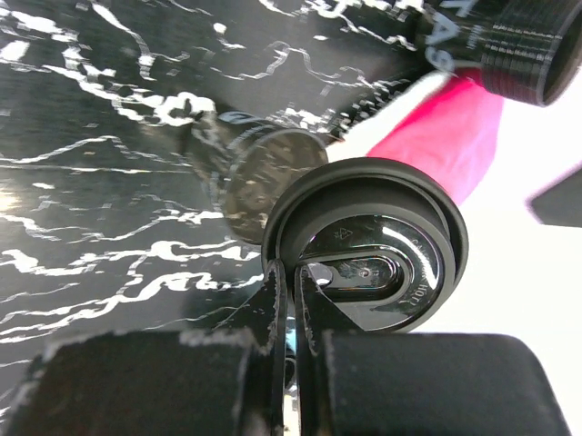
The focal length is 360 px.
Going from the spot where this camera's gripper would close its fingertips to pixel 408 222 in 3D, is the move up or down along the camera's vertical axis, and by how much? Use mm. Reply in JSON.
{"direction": "up", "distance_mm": 19}

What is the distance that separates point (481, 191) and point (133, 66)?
0.57 m

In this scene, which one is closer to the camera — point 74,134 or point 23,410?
point 23,410

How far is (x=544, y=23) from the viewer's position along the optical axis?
0.890 ft

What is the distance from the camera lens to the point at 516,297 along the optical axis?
0.58 metres

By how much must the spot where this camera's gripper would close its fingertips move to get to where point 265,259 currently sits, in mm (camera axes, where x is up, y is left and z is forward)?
(3, 11, 5)

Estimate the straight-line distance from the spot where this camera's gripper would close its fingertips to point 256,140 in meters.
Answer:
0.10

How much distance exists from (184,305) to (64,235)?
0.15m

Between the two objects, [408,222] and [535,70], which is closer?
[408,222]

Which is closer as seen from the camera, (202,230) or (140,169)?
(140,169)

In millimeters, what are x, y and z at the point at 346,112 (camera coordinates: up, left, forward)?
(115, -55, 373)

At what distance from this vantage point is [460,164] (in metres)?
0.46

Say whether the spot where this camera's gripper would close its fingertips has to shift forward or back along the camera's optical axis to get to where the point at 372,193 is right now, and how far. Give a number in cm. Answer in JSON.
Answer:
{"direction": "back", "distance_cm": 1.8}

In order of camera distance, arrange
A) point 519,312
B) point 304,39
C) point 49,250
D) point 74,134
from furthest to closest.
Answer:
point 519,312, point 304,39, point 49,250, point 74,134

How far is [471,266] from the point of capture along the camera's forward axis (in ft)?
2.07

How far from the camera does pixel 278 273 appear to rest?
125 millimetres

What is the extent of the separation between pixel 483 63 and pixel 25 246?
0.40 m

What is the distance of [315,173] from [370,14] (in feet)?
0.86

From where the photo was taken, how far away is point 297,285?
11.4cm

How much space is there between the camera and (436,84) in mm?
386

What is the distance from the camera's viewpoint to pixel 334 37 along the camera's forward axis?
1.039 feet

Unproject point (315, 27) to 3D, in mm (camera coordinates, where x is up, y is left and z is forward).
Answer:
(165, -17, 300)

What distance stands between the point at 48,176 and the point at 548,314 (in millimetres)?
665

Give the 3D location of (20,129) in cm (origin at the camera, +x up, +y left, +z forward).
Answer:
(5.7, 16.7, 21.5)

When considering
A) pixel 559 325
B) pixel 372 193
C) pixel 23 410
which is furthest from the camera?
pixel 559 325

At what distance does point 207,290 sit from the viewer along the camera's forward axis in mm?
383

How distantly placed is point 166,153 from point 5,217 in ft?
0.37
